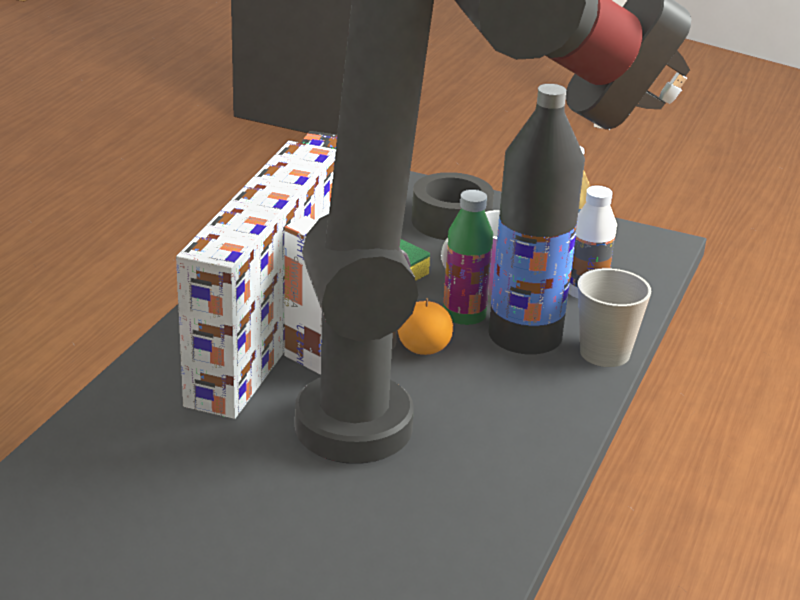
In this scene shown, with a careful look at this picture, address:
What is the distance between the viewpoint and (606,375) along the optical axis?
154.7 centimetres

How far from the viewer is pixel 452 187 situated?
1.86 metres

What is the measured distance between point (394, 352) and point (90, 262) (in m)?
1.52

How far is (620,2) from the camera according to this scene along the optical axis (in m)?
3.47

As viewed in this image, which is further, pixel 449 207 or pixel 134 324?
pixel 134 324

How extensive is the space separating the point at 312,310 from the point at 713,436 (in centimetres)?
123.0

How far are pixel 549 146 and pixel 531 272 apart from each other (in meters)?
0.15

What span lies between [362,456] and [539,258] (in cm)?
31.0

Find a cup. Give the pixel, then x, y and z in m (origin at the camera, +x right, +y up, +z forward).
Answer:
(608, 321), at (0.233, -0.024, 1.520)

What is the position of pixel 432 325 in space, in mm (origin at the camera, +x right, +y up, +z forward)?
(37, -29, 1532)

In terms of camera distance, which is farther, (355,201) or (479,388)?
(479,388)

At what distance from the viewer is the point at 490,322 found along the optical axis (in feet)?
5.25

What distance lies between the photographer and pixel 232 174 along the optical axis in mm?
3324

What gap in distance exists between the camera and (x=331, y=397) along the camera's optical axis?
54.50 inches

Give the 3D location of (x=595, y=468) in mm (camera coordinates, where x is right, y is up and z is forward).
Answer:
(205, -177, 1425)

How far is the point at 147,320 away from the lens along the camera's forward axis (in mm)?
2743

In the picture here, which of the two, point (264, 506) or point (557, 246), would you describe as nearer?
point (264, 506)

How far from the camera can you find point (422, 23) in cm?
118.7
